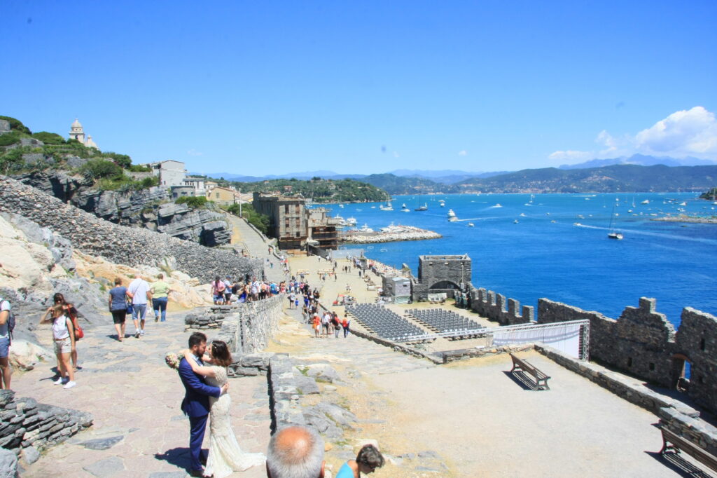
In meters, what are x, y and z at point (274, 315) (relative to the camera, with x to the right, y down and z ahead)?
(-3.33, 3.05, 18.44)

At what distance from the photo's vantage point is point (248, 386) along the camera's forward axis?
25.4 feet

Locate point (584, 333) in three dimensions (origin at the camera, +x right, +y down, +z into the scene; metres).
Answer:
(8.63, 3.63, 17.70)

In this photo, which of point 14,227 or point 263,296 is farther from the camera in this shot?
point 263,296

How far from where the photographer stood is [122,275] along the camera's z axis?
15.8 meters

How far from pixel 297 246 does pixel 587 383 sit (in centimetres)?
6420

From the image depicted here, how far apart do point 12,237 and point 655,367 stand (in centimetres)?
2154

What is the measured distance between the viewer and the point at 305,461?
2873 mm

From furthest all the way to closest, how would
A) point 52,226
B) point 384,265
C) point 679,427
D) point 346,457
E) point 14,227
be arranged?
point 384,265, point 52,226, point 14,227, point 679,427, point 346,457

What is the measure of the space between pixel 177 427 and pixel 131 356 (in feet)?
11.4

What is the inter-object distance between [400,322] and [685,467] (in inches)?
701

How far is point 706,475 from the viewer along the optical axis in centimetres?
689

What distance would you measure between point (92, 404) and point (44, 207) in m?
14.6

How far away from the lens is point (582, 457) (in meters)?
7.22

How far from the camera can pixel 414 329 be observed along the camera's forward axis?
2256cm

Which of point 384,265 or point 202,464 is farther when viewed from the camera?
point 384,265

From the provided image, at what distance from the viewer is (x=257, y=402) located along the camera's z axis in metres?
6.97

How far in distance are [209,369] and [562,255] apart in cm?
8129

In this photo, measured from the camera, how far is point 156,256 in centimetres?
2212

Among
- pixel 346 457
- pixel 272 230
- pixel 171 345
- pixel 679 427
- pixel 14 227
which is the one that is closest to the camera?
pixel 346 457

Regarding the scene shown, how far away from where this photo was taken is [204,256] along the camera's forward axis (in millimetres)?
27031

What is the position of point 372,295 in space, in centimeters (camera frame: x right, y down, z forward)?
(111, 456, 3750)

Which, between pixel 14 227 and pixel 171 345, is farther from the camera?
pixel 14 227
